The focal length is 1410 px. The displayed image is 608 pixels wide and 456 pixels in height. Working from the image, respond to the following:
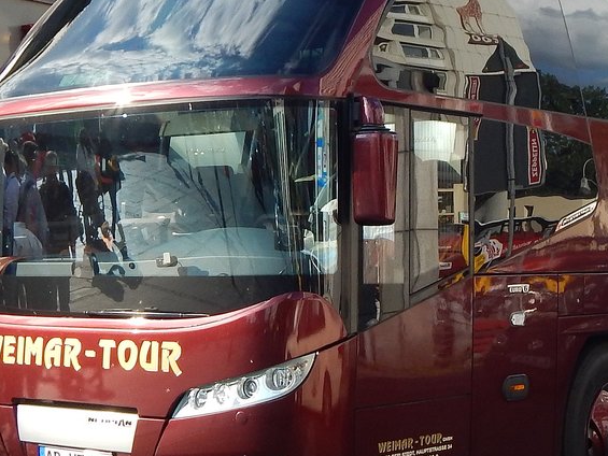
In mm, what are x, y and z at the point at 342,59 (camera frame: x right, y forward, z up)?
(185, 6716, 804)

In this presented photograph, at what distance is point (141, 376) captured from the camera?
6.72m

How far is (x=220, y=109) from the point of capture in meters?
6.70

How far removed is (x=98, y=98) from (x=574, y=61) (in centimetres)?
297

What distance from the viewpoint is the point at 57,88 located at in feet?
24.1

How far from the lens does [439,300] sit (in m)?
7.09

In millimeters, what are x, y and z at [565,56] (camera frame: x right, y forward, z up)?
(1565, 8325, 1030)

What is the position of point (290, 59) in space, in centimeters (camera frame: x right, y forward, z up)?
(-7, 670, 80)

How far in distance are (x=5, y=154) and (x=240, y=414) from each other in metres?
2.07

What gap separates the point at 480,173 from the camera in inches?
292

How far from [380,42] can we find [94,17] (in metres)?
1.66

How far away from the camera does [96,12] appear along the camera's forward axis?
7.64 metres

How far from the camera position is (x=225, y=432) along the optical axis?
6.55 metres

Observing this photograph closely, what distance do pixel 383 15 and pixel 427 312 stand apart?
4.91 feet

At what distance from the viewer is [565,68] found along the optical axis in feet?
27.2

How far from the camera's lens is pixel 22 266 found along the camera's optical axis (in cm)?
738

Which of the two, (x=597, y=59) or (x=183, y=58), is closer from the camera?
(x=183, y=58)

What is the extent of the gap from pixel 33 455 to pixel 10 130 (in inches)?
66.4

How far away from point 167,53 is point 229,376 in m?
1.68

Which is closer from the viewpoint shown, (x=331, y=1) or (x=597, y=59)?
(x=331, y=1)

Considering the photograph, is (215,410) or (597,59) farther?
(597,59)
